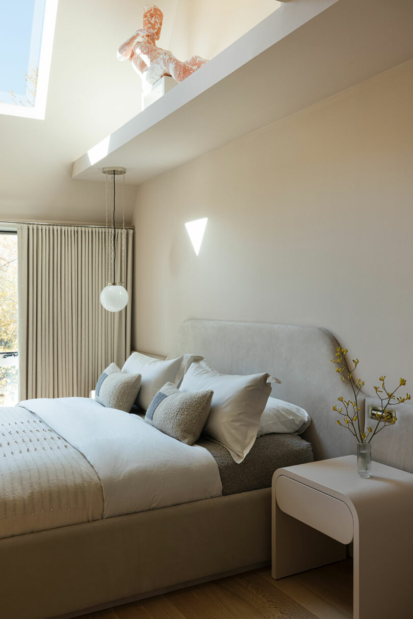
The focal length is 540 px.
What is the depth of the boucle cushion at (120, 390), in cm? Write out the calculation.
Edges: (115, 364), (98, 403)
Physical size ≈ 26.9 cm
Apparent size = √((115 - 98)² + (403 - 364)²) = 43 px
Depth = focal length × physical size / apparent size = 540 × 26.9 / 43 = 337.8 cm
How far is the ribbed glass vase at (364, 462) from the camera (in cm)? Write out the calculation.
Edges: (364, 442), (364, 477)
Physical size ≈ 13.8 cm
Apparent size = 477 - 442 = 35 px
Depth = focal length × physical size / apparent size = 540 × 13.8 / 35 = 212.9 cm
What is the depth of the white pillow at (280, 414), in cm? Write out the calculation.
Edges: (260, 419), (311, 419)
Physical size ≈ 25.2 cm
Apparent size = 311 - 260 = 51 px
Depth = focal length × physical size / apparent size = 540 × 25.2 / 51 = 266.8 cm
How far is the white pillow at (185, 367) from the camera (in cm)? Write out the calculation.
Edges: (202, 356), (176, 386)
Physical size ≈ 25.2 cm
Apparent size = √((202 - 176)² + (386 - 356)²) = 40 px
Depth = focal length × physical size / apparent size = 540 × 25.2 / 40 = 340.2 cm
